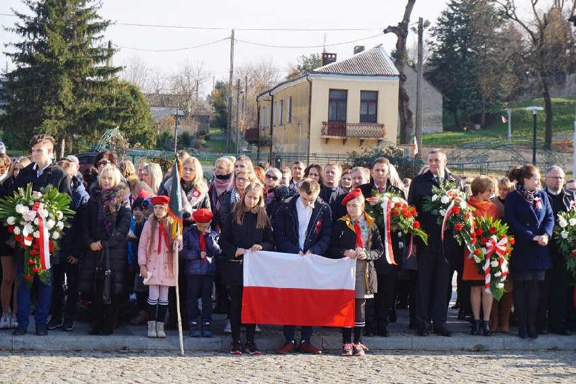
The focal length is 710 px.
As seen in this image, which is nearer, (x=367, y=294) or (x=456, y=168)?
(x=367, y=294)

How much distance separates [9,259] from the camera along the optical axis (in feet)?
28.2

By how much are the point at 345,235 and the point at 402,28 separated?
28077 mm

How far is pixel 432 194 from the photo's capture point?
9.17m

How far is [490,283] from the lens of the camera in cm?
916

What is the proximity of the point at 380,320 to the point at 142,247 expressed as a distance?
10.4 ft

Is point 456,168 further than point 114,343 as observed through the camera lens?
Yes

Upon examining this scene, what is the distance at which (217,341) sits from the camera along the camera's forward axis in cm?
851

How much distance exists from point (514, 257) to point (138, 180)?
516cm

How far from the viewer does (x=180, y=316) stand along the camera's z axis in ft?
27.4

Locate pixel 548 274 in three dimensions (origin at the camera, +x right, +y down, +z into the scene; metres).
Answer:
(3.53, 1.11, 9.59)

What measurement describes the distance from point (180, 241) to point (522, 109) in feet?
202

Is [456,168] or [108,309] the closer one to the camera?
[108,309]

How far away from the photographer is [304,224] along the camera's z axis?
861 cm

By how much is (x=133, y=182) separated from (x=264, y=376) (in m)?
3.85

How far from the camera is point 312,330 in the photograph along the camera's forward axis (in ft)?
28.2

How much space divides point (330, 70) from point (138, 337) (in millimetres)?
33355

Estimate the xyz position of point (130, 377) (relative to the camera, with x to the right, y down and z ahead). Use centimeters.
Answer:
(-155, 182, 696)

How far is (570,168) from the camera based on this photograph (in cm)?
4578

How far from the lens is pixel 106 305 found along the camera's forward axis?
866 centimetres

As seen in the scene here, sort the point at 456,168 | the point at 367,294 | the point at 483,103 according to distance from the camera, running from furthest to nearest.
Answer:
the point at 483,103
the point at 456,168
the point at 367,294

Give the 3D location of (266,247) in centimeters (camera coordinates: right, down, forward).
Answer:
(-26, 67, 848)

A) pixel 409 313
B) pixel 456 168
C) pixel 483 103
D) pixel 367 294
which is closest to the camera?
pixel 367 294
